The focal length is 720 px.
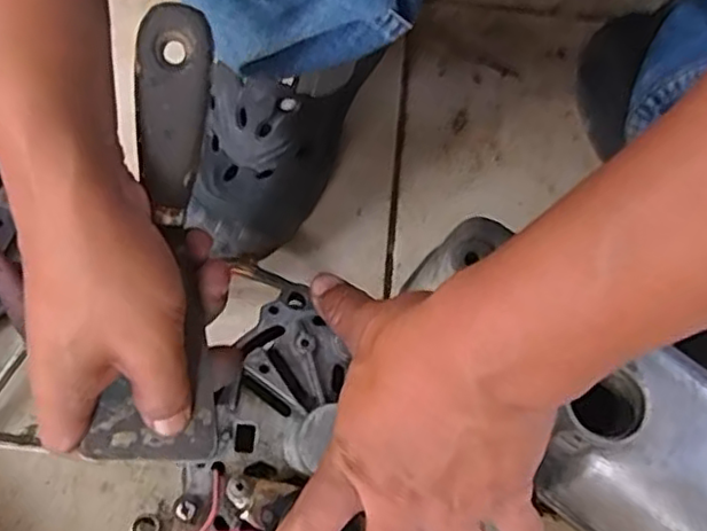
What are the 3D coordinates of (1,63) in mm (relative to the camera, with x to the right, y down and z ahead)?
(-126, -72, 246)

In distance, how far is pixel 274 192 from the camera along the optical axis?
496 mm

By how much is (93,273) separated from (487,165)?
15.32 inches

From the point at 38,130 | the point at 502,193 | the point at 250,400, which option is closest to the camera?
the point at 38,130

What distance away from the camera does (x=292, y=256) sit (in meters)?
0.532

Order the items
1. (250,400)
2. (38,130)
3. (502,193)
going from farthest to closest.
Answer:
1. (502,193)
2. (250,400)
3. (38,130)

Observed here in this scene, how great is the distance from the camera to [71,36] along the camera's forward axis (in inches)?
10.24

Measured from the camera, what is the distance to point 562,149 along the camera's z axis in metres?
0.591

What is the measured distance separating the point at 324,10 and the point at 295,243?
0.670 feet

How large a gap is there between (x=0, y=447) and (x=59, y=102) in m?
0.301

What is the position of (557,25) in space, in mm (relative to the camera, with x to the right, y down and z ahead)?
(169, -204, 639)

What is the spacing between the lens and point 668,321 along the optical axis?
222 millimetres

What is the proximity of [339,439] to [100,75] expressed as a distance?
17.7cm

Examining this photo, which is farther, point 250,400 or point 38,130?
point 250,400

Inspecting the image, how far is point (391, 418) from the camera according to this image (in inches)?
11.06

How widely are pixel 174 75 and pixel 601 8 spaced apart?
483 mm

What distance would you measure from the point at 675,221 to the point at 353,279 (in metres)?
0.341

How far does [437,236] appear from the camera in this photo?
551mm

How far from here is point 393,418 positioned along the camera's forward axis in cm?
28.0

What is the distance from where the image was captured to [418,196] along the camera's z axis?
22.16 inches

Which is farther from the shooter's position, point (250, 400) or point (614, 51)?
point (614, 51)

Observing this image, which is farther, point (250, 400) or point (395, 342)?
point (250, 400)

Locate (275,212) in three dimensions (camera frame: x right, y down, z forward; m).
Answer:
(-0.057, -0.037, 0.504)
